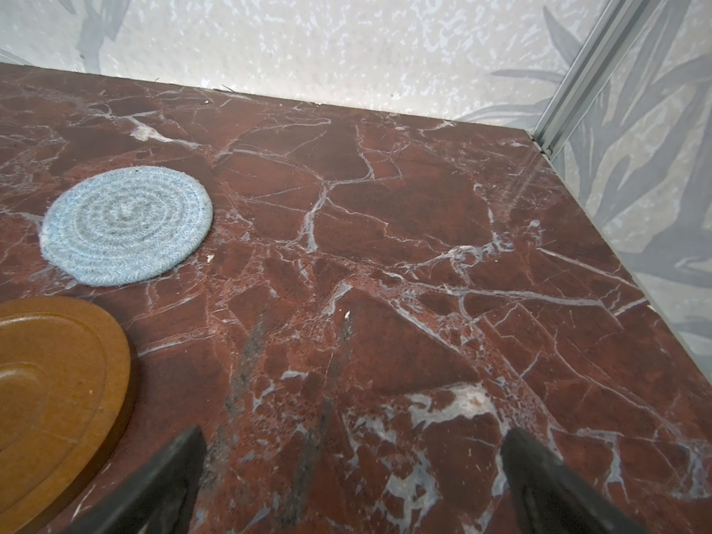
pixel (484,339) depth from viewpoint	201 millimeters
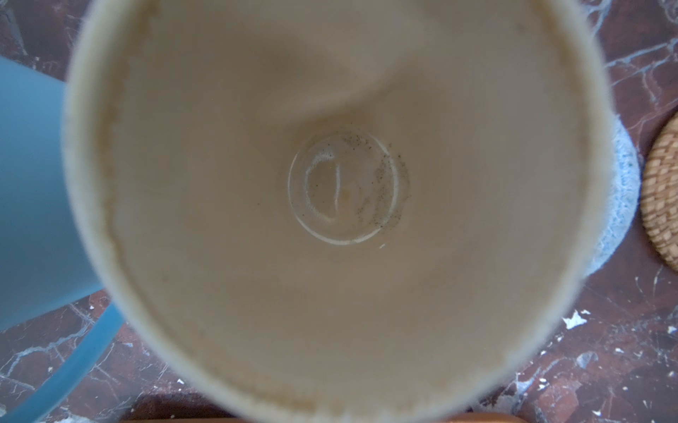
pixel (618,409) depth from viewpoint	141 millimeters
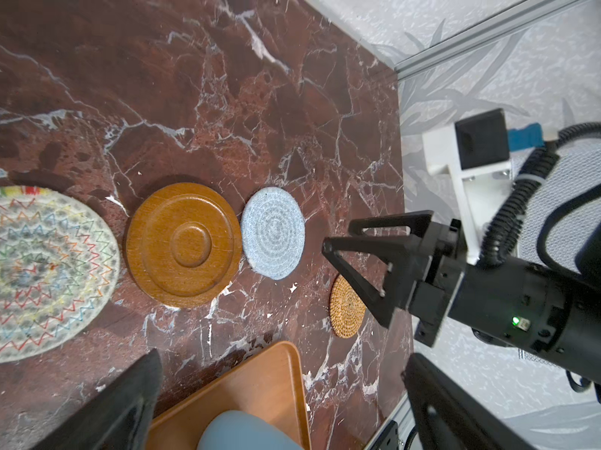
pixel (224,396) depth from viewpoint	260 millimeters
